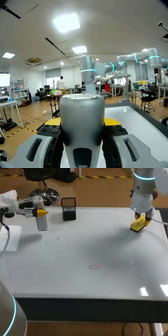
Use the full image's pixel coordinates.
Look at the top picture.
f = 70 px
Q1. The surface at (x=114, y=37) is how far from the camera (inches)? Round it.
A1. I'd say 87 in.

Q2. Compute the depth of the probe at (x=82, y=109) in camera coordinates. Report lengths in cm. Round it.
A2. It's about 7 cm away.

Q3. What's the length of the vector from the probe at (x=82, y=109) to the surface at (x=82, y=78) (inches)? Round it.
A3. Looks like 18 in.

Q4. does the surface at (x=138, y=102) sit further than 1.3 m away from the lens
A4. Yes.

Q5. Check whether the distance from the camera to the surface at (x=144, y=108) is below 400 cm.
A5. Yes.

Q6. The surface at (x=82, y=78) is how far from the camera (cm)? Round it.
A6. Roughly 51 cm.

